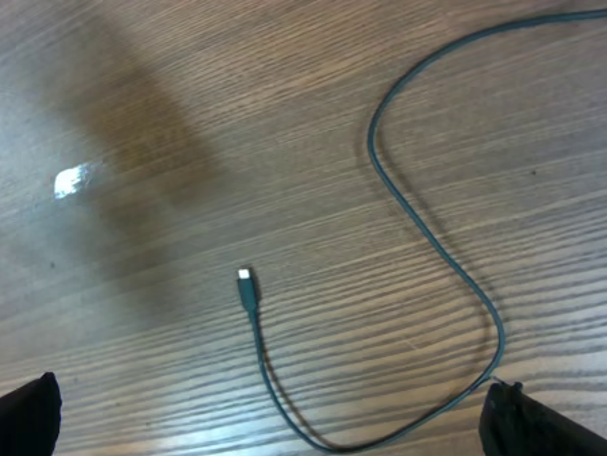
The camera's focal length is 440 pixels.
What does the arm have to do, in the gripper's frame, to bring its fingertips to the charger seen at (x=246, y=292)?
19 millimetres to the left, 96 millimetres down, 206 millimetres forward
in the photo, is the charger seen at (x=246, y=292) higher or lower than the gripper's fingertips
higher
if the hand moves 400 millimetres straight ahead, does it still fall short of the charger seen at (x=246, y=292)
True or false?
false
